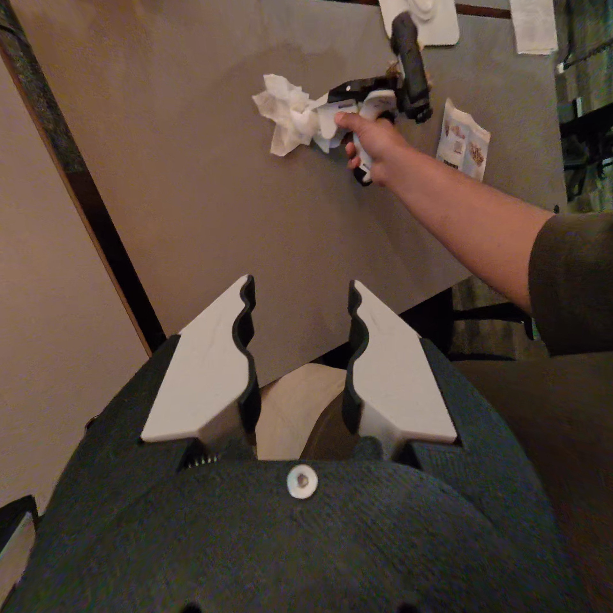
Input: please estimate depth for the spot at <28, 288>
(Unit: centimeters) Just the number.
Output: 28.1
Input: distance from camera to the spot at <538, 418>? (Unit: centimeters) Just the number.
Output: 19.5
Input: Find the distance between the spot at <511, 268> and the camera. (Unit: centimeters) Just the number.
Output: 30.7
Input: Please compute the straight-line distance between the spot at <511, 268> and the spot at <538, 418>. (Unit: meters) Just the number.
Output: 0.184
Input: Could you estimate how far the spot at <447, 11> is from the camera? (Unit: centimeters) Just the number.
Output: 56.3
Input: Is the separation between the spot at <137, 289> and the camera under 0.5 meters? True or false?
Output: True.
